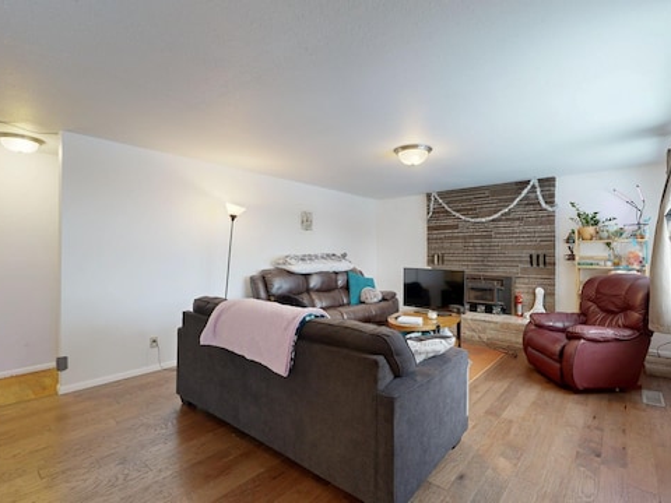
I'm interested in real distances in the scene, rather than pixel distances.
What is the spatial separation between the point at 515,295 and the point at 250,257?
143 inches

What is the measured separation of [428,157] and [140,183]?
116 inches

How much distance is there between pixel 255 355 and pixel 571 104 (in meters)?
2.67

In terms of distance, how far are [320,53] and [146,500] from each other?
2.42 meters

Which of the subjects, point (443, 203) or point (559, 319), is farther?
point (443, 203)

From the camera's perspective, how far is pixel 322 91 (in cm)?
224

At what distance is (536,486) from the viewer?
5.71ft

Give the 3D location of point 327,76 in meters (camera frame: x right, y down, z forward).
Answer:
(-0.04, -1.03, 2.05)

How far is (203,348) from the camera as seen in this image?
8.43 feet

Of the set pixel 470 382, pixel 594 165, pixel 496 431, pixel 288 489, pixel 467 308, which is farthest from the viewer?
pixel 467 308

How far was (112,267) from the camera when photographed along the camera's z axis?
11.3 feet

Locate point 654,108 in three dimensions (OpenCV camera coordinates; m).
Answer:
(2.31, -1.03, 2.33)

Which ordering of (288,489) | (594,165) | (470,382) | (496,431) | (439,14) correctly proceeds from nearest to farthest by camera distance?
(439,14), (288,489), (496,431), (470,382), (594,165)

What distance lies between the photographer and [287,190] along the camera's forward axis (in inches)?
197

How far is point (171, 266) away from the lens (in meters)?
3.84

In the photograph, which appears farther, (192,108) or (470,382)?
(470,382)

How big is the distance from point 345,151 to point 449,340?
221cm

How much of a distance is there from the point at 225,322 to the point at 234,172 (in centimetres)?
256

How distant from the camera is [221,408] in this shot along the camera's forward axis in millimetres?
2449

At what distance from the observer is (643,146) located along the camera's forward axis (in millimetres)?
3134

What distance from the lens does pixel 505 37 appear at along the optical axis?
1.62 meters

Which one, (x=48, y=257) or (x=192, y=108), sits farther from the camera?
(x=48, y=257)

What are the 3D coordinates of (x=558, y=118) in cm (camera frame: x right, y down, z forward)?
(171, -102, 252)
